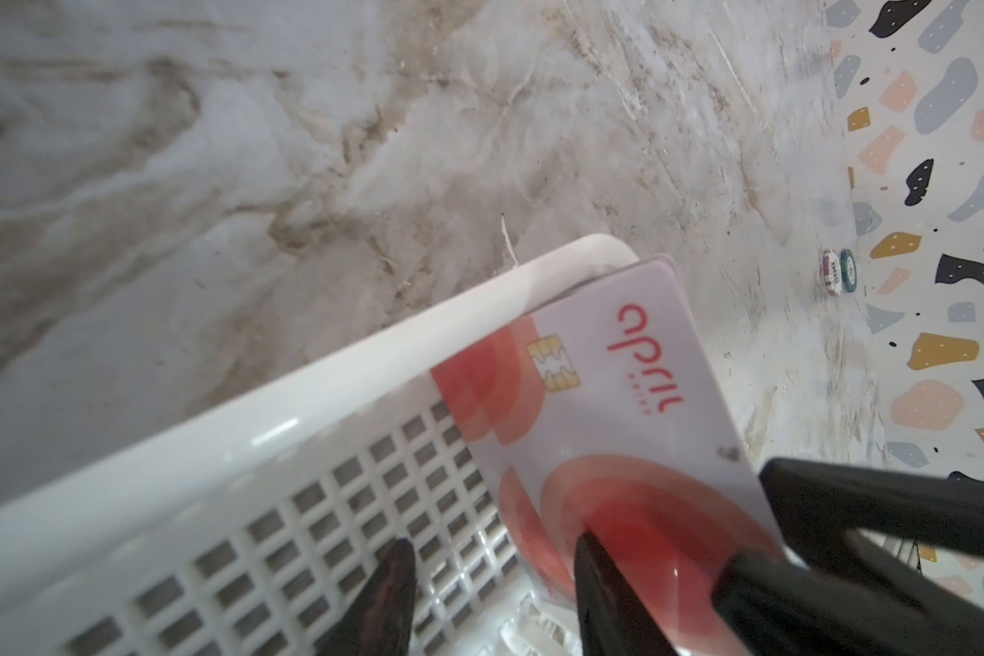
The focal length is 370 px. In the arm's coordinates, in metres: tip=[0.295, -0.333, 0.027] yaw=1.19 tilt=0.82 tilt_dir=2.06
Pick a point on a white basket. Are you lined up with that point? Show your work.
White basket: at (199, 552)
Spot straight below the gripper: (457, 544)
Offset right in the image: about -0.060 m
Offset up in the image: about 0.009 m, ignoring height (the point only appears below the landing spot because of the viewpoint)
Image right, in the arm's axes = (cos(yaw), sin(yaw)) = (cos(1.19), sin(1.19)) = (0.372, 0.928)
Image up, in the arm's axes = (-sin(yaw), cos(yaw)) = (-0.928, 0.372)
Move = offset right * image right + offset up * image up = -0.060 * (0.372, 0.928) + 0.009 * (-0.928, 0.372) = (-0.031, -0.052) m
Target = tip + move = (0.295, -0.333) + (-0.031, -0.052) = (0.264, -0.385) m
Distance to move = sqrt((-0.031)^2 + (-0.052)^2) = 0.061 m
Lined up (within 0.02 m)? 0.061 >= 0.02, so no
